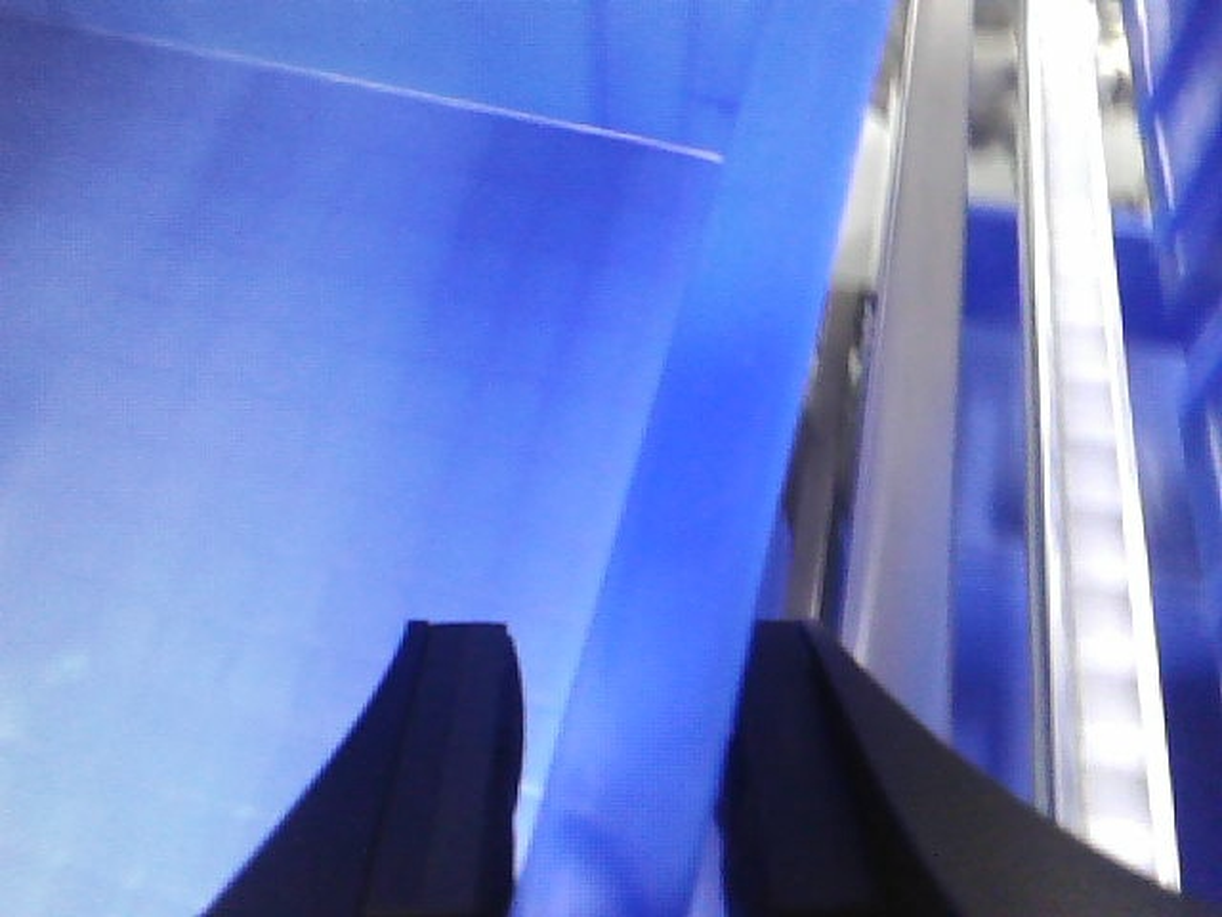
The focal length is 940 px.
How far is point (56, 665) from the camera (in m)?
0.26
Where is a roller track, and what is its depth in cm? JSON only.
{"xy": [1089, 478], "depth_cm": 41.0}
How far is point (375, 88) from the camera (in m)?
0.31
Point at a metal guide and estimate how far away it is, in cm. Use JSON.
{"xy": [913, 383], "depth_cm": 38.9}
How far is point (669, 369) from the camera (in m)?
0.15
